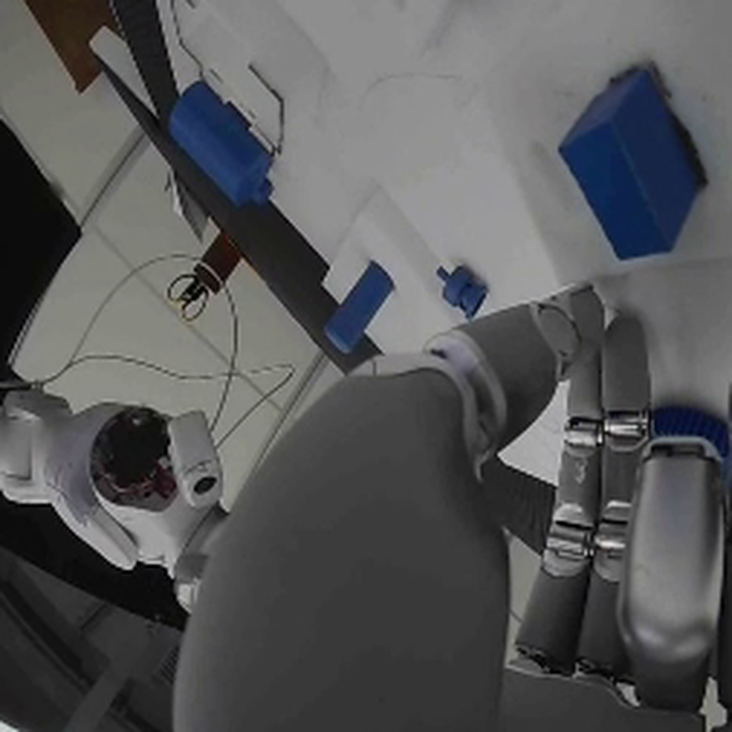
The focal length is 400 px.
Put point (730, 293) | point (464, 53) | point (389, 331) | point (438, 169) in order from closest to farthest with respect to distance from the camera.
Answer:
point (730, 293), point (464, 53), point (438, 169), point (389, 331)

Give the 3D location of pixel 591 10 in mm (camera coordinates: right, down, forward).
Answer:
(33, -52, 51)

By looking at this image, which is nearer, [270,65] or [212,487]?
[270,65]

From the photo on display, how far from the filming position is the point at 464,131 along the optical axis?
102mm

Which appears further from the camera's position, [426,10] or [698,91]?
[426,10]

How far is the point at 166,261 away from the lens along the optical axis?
1.43 metres

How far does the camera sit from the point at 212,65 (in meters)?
0.16

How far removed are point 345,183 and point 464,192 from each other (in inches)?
3.29

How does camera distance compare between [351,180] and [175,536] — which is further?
[175,536]

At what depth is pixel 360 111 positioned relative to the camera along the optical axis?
0.14 m

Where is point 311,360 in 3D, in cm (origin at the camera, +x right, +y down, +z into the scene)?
(-23.2, -2.3, 169.7)

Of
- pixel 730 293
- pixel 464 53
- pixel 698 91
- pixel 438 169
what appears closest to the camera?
pixel 698 91

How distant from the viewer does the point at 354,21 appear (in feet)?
0.35

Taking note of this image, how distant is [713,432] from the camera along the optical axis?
0.09 m

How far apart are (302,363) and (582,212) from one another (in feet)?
5.29

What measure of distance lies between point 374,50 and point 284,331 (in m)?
1.56

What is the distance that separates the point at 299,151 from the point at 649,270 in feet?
0.59

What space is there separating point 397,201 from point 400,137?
1.34 inches

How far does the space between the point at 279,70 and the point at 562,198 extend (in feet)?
0.34

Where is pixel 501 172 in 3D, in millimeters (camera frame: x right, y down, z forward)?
(35, -44, 101)

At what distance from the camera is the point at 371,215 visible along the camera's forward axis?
0.17 metres

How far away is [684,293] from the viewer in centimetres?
7.9

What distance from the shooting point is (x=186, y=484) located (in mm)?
275
